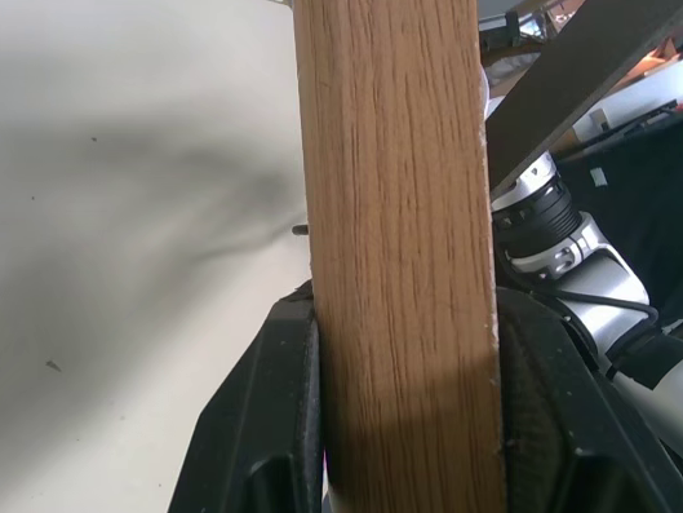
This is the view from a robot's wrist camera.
<question>Depth check: is the surface at [122, 418] in front of the surface at [393, 456] from the camera's point of view? True or false?</question>
<answer>False.</answer>
